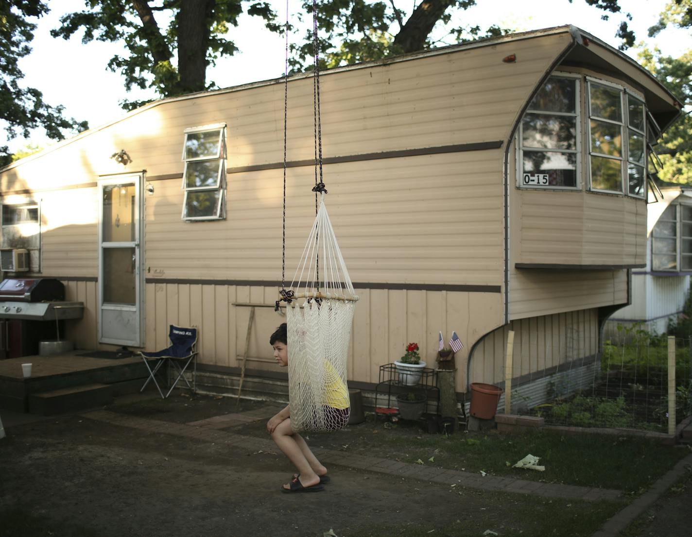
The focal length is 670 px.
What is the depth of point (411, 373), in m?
7.074
